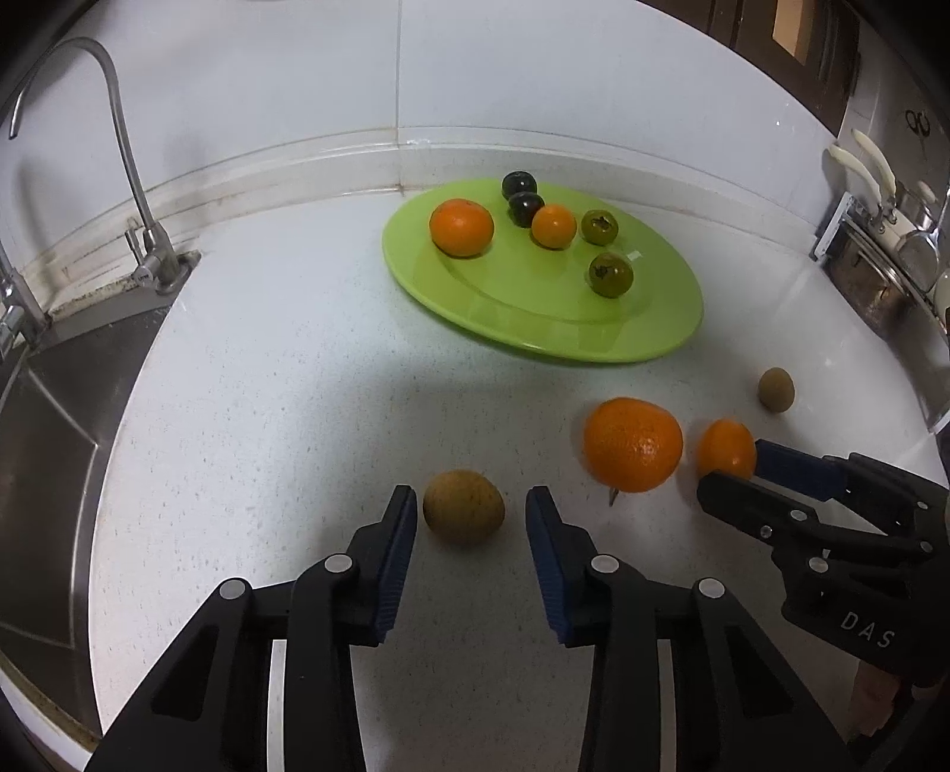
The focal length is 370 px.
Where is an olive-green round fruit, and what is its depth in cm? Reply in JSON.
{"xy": [463, 508], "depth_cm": 11.2}
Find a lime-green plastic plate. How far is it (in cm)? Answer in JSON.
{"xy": [529, 296], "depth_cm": 20.2}
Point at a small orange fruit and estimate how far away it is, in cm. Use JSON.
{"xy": [727, 446], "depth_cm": 12.7}
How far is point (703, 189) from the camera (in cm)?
32.3
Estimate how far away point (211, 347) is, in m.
0.170
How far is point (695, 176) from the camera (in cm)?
31.7
